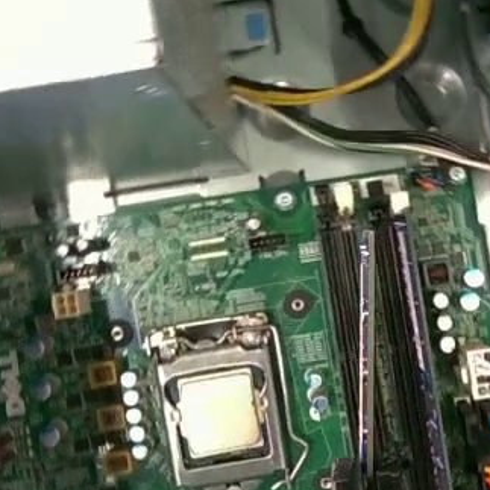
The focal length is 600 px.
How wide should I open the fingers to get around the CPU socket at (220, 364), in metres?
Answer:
Close to 0.048m.
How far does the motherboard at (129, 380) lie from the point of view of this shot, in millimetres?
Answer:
Somewhere near 240mm.
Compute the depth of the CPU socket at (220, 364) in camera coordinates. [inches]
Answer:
It's about 9.6in away.
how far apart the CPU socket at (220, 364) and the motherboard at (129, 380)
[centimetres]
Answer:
~3.7cm
